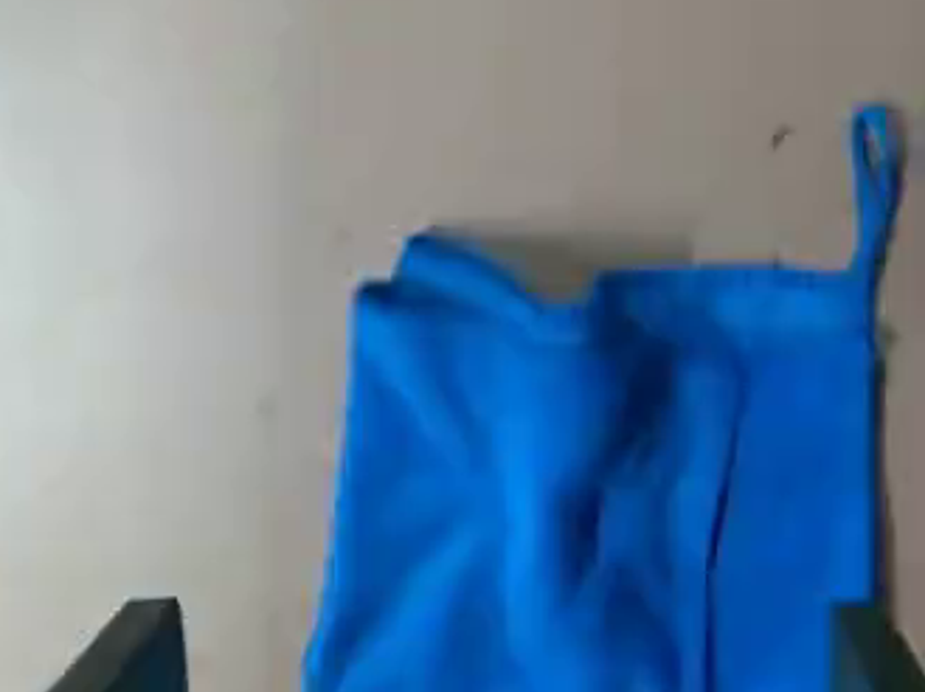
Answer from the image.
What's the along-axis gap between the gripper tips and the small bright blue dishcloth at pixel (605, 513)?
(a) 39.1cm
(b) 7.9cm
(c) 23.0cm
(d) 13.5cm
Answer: (d)
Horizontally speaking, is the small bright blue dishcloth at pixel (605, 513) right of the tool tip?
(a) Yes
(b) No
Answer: (a)
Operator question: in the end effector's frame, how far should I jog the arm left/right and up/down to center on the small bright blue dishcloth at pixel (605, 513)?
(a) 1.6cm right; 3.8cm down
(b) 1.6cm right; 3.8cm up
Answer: (a)
